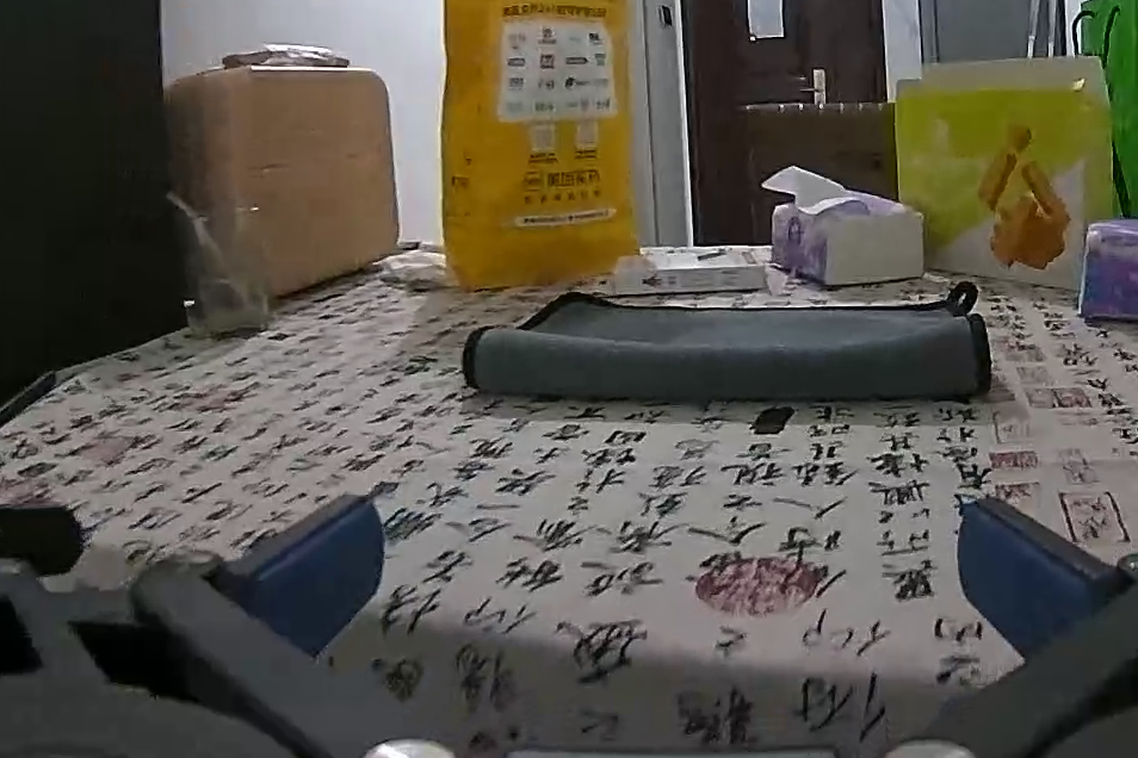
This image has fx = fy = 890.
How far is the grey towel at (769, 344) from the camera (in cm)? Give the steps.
Actual size ≈ 28.8 cm
Opposite edges: (464, 353), (986, 339)
Size in the image = sqrt((986 - 464)^2 + (353 - 339)^2) = 522 px
Distance from the camera = focal length * actual size / size in the image = 890 * 28.8 / 522 = 49.1 cm
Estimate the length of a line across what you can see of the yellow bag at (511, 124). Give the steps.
Actual size ≈ 18.9 cm
Opposite edges: (441, 128), (629, 119)
Size in the image = sqrt((629 - 441)^2 + (128 - 119)^2) = 188 px
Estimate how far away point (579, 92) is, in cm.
81.8
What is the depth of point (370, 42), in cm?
318.5
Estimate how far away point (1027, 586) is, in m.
0.106
